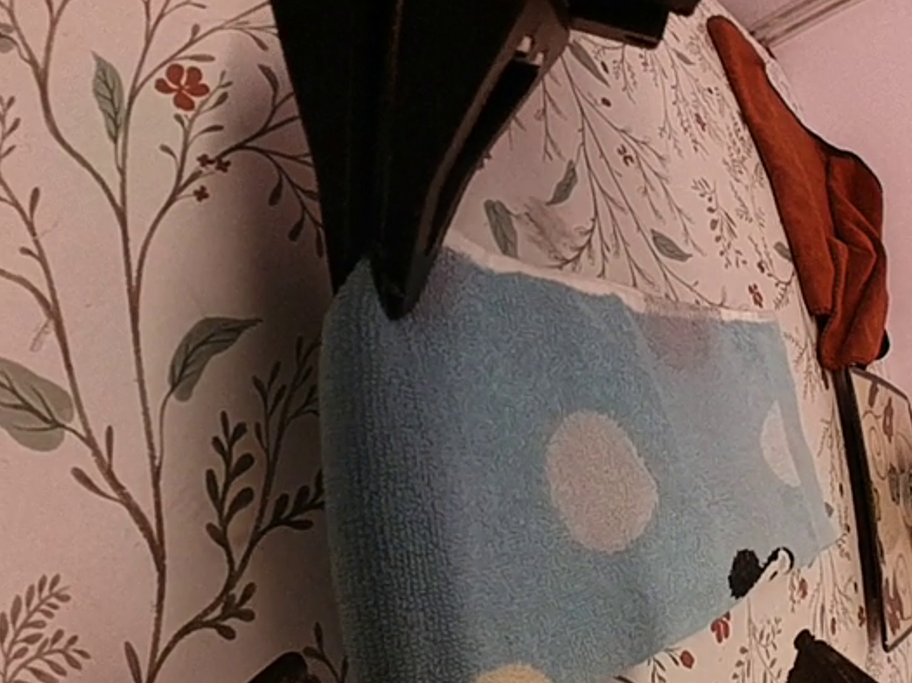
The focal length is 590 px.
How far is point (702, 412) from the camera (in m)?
0.236
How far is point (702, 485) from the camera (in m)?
0.220
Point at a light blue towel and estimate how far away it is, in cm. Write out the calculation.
Pixel: (561, 457)
Opposite edges: (523, 265), (607, 676)
Apparent size = √((607 − 523)² + (676 − 265)²) = 419 px
Real size ≈ 12.3 cm
Depth = focal length × real size ÷ apparent size = 590 × 12.3 ÷ 419 = 17.3 cm
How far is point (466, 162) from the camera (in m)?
0.124
